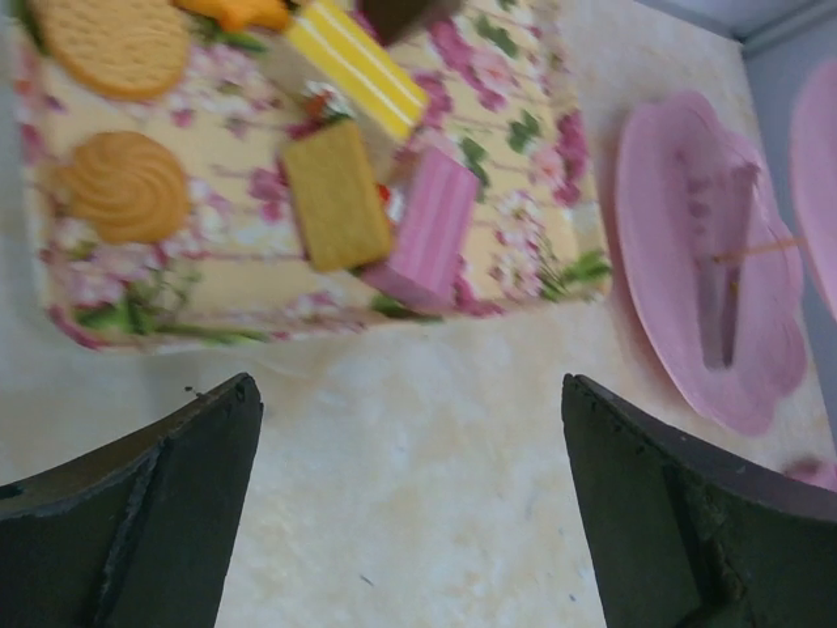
From the camera's view, a person staring at the swirl cookie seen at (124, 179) hears 'look at the pink wafer'. Which way do they turn, right or left?

Right

From the camera's view, which side of the swirl cookie should you push, right or left, to slide it toward the pink wafer?

Left

